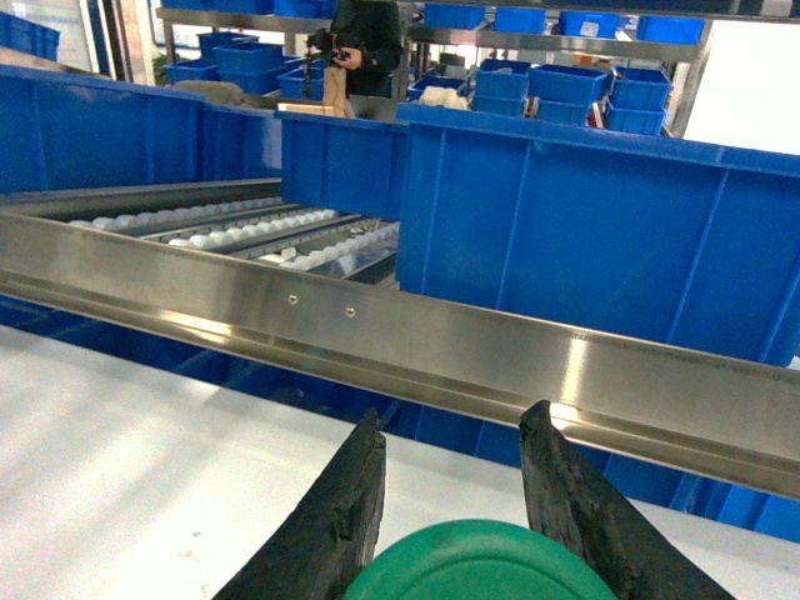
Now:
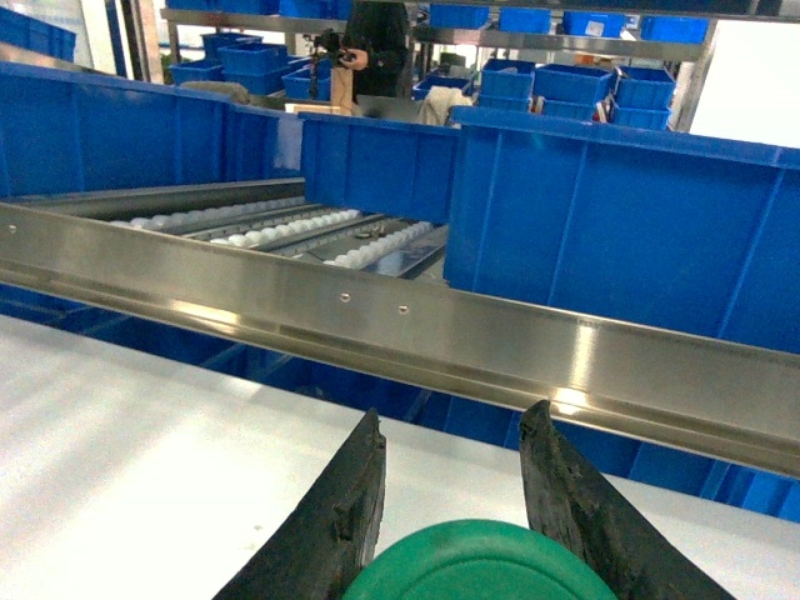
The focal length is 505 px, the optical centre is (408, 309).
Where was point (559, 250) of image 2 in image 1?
[506, 252]
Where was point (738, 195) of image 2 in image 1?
[683, 196]
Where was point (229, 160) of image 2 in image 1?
[206, 159]
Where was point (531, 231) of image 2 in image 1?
[478, 232]
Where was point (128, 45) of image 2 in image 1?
[110, 44]
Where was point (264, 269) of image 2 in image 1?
[216, 270]
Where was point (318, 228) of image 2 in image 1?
[288, 228]
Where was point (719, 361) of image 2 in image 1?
[666, 367]
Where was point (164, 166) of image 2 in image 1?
[136, 166]
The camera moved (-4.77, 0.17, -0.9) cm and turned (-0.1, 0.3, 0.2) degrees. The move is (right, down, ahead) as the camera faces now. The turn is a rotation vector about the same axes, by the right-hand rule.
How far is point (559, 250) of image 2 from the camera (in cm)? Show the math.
In image 1: (506, 252)
Lens distortion: small
Corrected for the turn = (506, 252) rotated by (0.1, -0.3, -0.2) degrees = (503, 251)
Disparity in x = 503 - 559 = -56 px
Pixels from centre = 503 - 408 = 95 px
Depth = (focal length * move right - pixels from centre * move ahead) / disparity = (505 * (-4.77) - 95 * (-0.9)) / (-56) = (-2408.85 - (-85.5)) / (-56) = -2323.35 / (-56) = 41.5 cm
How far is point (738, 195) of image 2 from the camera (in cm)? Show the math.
In image 1: (683, 196)
Lens distortion: small
Corrected for the turn = (683, 196) rotated by (0.1, -0.3, -0.2) degrees = (679, 194)
Disparity in x = 679 - 738 = -59 px
Pixels from centre = 679 - 408 = 271 px
Depth = (focal length * move right - pixels from centre * move ahead) / disparity = (505 * (-4.77) - 271 * (-0.9)) / (-59) = (-2408.85 - (-243.9)) / (-59) = -2164.95 / (-59) = 36.7 cm
